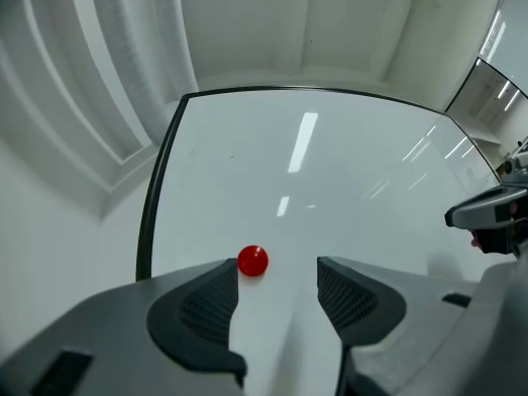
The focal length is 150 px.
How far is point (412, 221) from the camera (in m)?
0.191
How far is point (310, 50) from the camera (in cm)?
156.0
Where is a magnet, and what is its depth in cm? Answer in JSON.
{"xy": [253, 261], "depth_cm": 14.3}
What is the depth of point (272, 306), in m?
0.129
